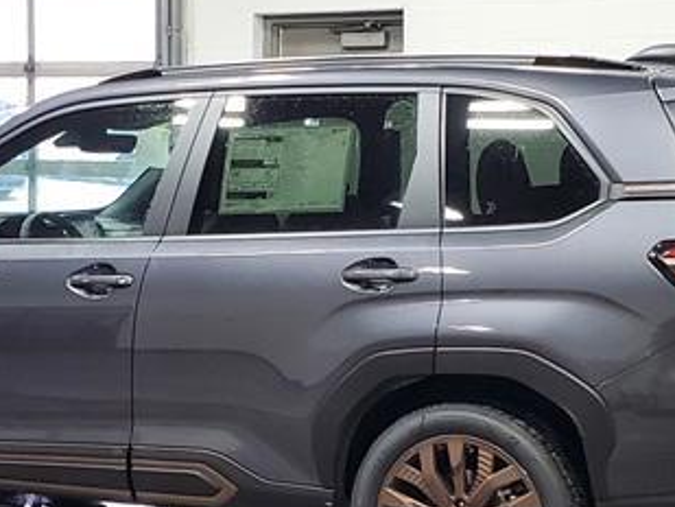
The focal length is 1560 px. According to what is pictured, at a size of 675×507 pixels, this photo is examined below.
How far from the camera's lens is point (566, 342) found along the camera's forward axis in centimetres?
444

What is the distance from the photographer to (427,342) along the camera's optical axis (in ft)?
15.0

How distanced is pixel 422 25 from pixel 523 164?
5.70 metres

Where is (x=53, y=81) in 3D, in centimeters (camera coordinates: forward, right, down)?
(1201, -219, -132)

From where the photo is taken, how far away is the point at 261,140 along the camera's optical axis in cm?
506

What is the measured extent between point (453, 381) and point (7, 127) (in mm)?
1851

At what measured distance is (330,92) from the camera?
5005 millimetres

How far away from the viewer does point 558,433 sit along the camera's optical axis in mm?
4580

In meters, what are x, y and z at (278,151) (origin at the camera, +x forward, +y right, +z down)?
(5.02, -0.19, -0.33)

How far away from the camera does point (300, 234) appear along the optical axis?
15.9ft

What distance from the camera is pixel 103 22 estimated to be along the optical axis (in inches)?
460

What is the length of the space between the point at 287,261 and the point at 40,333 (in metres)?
0.92

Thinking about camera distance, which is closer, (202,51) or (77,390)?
(77,390)

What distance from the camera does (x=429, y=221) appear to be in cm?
472

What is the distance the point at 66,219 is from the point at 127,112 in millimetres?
420

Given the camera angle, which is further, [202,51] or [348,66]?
[202,51]

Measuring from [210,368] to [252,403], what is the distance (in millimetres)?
177

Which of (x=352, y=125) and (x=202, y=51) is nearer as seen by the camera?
(x=352, y=125)

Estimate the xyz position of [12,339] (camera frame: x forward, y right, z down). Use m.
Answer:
(5.19, -1.09, 0.29)

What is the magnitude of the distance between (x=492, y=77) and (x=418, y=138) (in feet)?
0.95

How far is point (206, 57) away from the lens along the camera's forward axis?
1091cm
